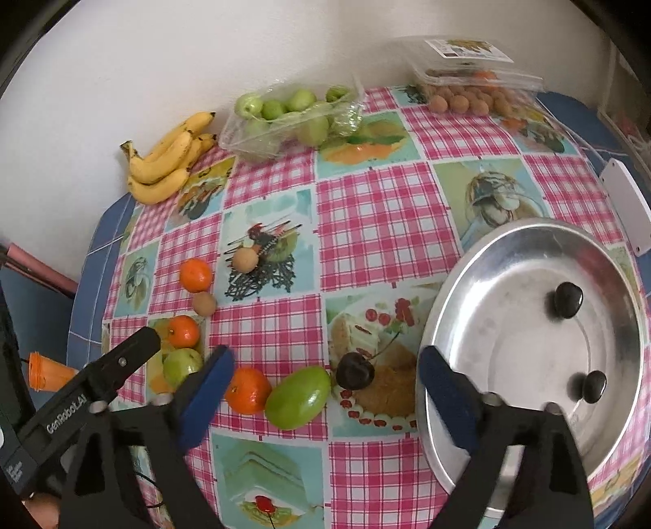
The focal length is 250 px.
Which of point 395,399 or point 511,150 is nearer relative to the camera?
point 395,399

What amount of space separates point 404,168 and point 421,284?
12.6 centimetres

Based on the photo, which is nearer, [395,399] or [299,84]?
[395,399]

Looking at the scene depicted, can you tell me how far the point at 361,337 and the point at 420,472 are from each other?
0.12 metres

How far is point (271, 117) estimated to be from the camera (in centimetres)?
30.1

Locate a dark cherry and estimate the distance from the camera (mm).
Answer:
[355,370], 165 mm

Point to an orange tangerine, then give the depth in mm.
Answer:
[247,391], 169 mm

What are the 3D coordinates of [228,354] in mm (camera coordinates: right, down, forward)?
(-42, 33, 101)

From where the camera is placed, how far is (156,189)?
0.34 meters

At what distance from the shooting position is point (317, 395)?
6.32 inches

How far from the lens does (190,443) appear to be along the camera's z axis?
60 millimetres

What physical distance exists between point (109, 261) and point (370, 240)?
51.9 cm

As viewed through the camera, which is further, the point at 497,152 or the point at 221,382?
the point at 497,152

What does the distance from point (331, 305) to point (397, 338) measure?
0.06m

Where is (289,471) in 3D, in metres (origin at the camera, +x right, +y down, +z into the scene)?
(-0.030, 0.162, 0.164)

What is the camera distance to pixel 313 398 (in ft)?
0.52

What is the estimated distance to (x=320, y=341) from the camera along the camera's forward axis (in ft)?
0.65

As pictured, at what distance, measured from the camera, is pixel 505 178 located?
0.630ft

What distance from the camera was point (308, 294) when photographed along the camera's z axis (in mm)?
216

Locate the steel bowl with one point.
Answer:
[529,252]

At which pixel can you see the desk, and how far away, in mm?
[366,228], 221 mm
